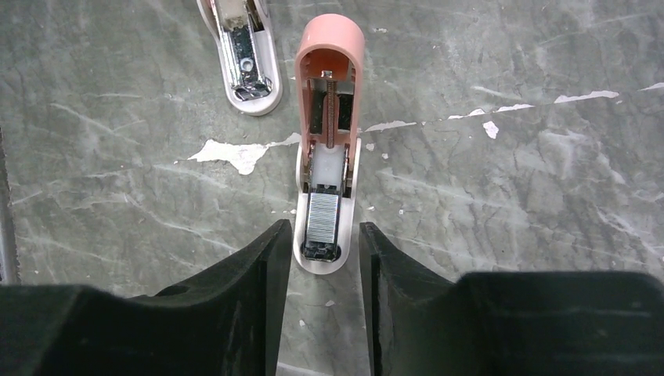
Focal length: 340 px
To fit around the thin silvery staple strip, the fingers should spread 1.4 cm.
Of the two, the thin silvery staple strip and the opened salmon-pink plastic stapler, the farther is the thin silvery staple strip.
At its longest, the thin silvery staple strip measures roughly 2.2 cm.
